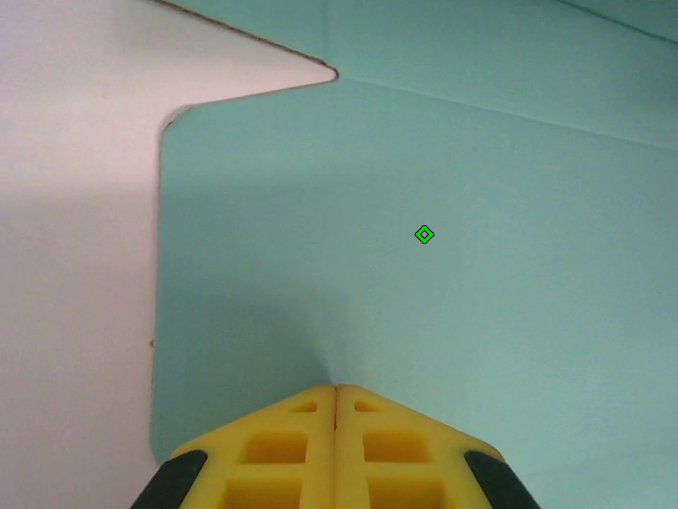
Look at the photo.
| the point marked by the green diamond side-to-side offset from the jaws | 0.8 inches right |
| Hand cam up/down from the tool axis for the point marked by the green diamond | Up |
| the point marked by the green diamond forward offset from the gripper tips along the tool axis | 1.3 inches |
